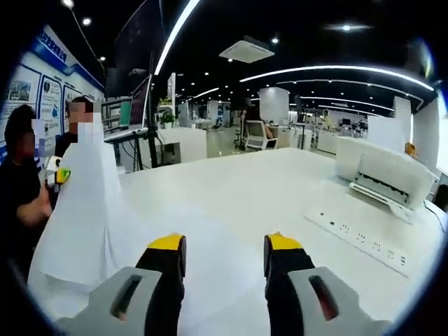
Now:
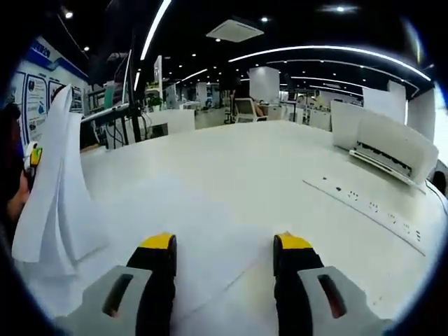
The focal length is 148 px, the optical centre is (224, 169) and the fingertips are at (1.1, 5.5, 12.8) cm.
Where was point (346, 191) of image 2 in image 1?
[339, 225]
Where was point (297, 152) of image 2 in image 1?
[301, 187]
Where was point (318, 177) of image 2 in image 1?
[316, 212]
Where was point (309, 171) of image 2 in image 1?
[308, 205]
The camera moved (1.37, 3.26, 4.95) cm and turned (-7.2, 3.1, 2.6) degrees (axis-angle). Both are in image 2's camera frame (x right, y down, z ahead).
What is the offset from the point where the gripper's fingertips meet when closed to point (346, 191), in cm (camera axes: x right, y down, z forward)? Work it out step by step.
In image 1: (339, 225)
Lens distortion: too large to triangulate
Depth ~ 17.4 cm
Right of the camera ~ 19.6 cm
Down from the camera ~ 3.5 cm
Offset = (right, down, depth) - fingertips = (19.6, 3.5, 17.4) - (1.1, 5.5, 12.8) = (18.5, -2.0, 4.6) cm
If I closed now, would that point be between the fingertips? no
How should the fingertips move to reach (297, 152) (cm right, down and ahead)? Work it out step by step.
In image 1: (301, 187)
Lens distortion: too large to triangulate
Depth ~ 32.1 cm
Right of the camera ~ 17.4 cm
Down from the camera ~ -4.1 cm
Offset = (right, down, depth) - fingertips = (17.4, -4.1, 32.1) - (1.1, 5.5, 12.8) = (16.3, -9.6, 19.3) cm
If I closed now, would that point be between the fingertips? no
